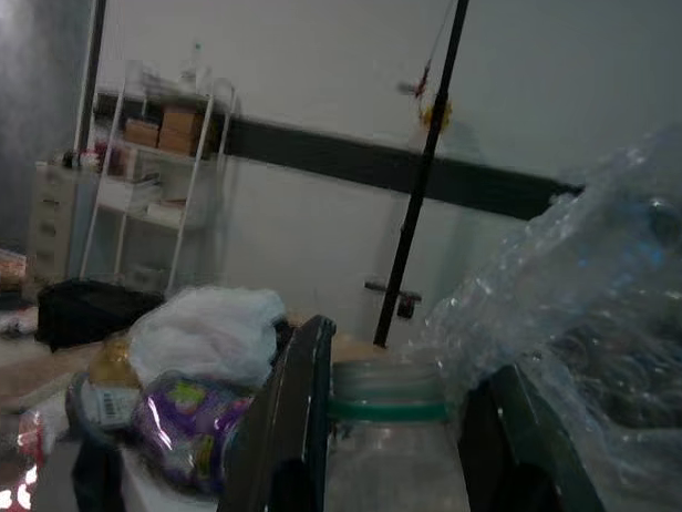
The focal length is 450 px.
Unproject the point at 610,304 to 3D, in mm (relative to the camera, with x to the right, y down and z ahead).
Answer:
(54, 10, 89)

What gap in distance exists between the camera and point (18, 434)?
1.306ft

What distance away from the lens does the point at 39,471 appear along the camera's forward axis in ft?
1.17

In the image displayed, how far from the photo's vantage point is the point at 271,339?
1.894 ft

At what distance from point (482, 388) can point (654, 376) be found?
3.9 cm

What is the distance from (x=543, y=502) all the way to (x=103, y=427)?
1.391 ft

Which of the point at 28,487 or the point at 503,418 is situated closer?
the point at 503,418

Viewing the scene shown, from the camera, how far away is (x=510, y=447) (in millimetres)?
68

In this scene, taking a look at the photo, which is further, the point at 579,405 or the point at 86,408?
the point at 86,408

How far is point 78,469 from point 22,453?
2.44 inches

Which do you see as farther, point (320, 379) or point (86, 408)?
point (86, 408)

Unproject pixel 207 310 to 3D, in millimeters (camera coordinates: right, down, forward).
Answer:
(-159, 65, 540)

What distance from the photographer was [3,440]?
1.283ft

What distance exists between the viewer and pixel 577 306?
0.289 ft

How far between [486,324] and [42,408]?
0.47 metres

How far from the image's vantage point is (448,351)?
87mm

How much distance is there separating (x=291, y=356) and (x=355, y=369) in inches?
0.53

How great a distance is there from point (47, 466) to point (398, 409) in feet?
1.28

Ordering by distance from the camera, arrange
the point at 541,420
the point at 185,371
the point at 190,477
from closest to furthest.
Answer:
the point at 541,420
the point at 190,477
the point at 185,371

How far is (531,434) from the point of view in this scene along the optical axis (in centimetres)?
6.9

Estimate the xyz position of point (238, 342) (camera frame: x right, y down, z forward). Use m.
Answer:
(-0.119, 0.101, 0.525)

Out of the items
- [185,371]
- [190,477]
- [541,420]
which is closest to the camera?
[541,420]

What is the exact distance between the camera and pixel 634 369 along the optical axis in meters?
0.09
